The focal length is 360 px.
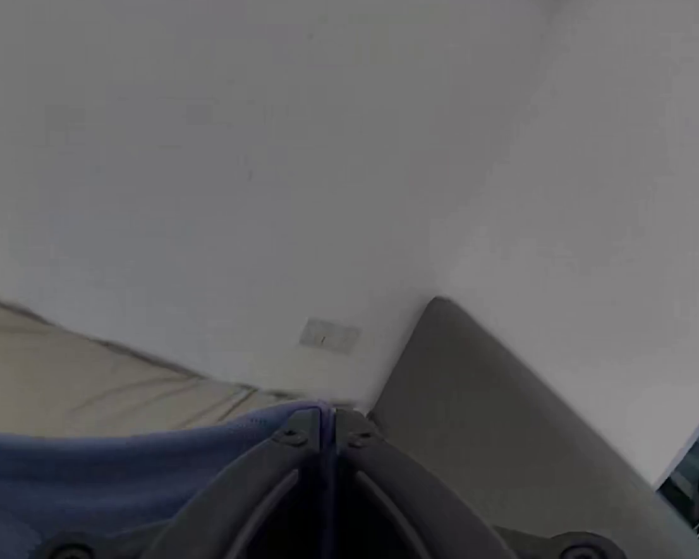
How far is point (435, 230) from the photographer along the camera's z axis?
1047mm

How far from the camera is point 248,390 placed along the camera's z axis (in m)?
1.078

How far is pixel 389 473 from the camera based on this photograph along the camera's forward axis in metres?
0.076

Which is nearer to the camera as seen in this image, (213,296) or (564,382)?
(564,382)

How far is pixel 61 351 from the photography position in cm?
78.9

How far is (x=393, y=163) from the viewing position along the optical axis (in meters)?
0.941

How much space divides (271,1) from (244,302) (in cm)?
81.9

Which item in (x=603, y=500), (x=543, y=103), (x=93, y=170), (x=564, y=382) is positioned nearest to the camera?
(x=603, y=500)

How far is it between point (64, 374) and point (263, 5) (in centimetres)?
108.7

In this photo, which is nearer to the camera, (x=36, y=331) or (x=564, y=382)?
(x=564, y=382)

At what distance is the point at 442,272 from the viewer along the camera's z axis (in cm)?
110.6

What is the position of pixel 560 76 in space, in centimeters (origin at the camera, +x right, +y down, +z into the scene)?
(62.8, -58.4, 82.6)

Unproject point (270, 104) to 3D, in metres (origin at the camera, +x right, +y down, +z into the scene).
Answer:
(-0.192, -0.435, 0.809)

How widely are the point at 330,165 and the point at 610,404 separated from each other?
0.838 metres

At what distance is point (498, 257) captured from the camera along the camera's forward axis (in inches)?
36.88

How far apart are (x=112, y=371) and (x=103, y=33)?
915 millimetres

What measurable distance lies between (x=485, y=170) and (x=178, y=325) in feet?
3.364

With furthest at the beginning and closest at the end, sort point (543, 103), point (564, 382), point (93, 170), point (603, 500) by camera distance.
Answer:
point (543, 103)
point (93, 170)
point (564, 382)
point (603, 500)

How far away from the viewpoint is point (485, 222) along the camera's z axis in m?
1.033

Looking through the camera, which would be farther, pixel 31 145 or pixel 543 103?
pixel 543 103

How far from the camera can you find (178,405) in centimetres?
86.8

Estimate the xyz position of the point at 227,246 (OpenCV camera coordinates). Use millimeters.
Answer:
(-323, -87, 917)

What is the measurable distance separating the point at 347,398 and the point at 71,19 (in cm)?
144.6
